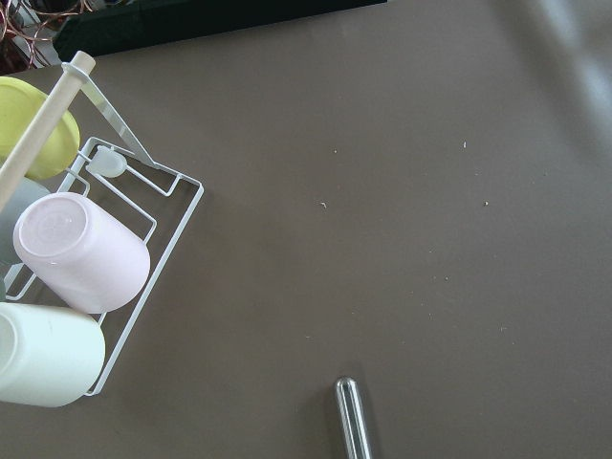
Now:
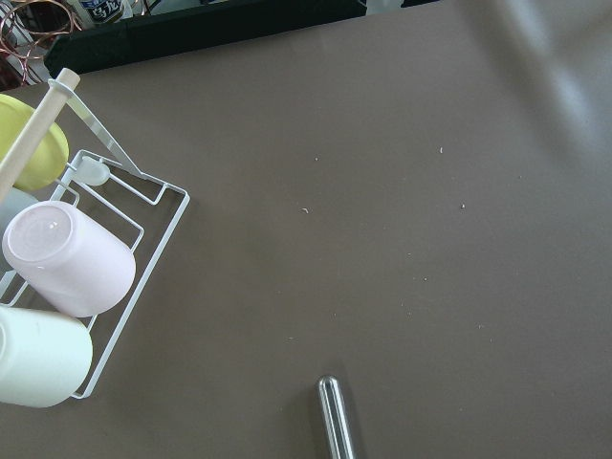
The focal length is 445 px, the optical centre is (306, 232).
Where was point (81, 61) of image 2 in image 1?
[92, 44]
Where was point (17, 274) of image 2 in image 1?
[25, 266]
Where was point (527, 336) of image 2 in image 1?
[550, 339]
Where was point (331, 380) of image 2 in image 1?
[349, 381]
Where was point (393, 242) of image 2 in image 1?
[414, 239]
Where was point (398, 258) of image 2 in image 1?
[419, 256]
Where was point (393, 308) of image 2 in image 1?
[413, 308]
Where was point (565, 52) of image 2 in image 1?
[595, 44]
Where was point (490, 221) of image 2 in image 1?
[514, 219]
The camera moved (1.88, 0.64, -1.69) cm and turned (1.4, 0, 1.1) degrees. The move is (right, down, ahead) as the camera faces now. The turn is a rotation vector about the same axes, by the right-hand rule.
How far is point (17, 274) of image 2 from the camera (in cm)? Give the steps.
Same point in image 1: (25, 266)
Lens distortion: small
With the camera's turn undone = (25, 266) rotated by (-1.4, 0, -1.1) degrees = (25, 282)
Disparity in x = 25 − 17 = 8 px, too small to triangulate
Estimated depth ≈ 46.5 cm
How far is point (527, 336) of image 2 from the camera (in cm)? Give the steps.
Same point in image 1: (550, 339)
Lens distortion: small
With the camera's turn undone = (550, 339) rotated by (-1.4, 0, -1.1) degrees = (554, 346)
Disparity in x = 554 − 527 = 27 px
Pixels from centre = 554 − 306 = 248 px
Depth = (focal length × move right − pixels from centre × move ahead) / disparity = (445 × 1.88 − 248 × (-1.69)) / 27 = (836.6 − (-419.12)) / 27 = 1255.72 / 27 = 46.5 cm
